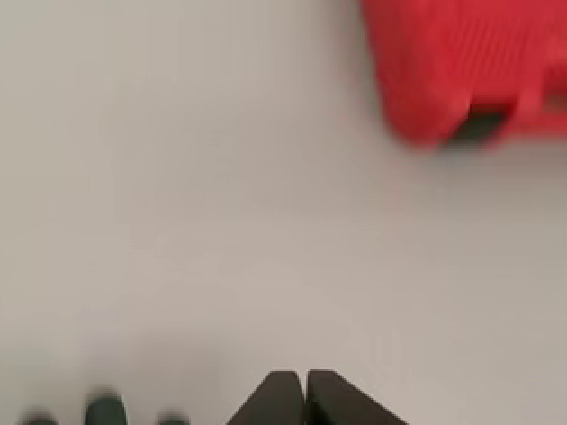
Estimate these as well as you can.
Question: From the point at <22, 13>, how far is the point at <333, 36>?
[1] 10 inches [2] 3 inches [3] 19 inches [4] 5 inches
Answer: [1] 10 inches

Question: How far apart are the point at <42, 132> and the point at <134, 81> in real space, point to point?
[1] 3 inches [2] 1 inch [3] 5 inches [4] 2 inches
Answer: [1] 3 inches

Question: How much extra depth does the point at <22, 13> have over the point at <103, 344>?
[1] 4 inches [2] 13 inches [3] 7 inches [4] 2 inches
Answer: [1] 4 inches

